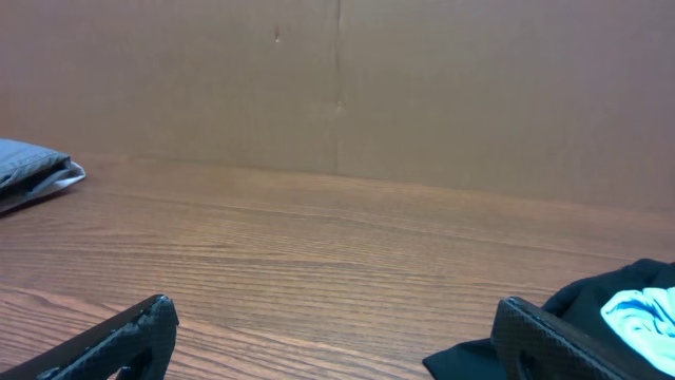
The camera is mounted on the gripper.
The depth of the cardboard wall at column 338, row 86 is 22.1 in.
The depth of the surface at column 615, row 137 is 20.4 in.
The depth of the table at column 332, row 340 is 12.2 in.
The depth of the surface at column 55, row 67 is 25.1 in.
The depth of the surface at column 596, row 216 is 20.8 in.
The depth of the surface at column 81, row 42 is 23.8 in.
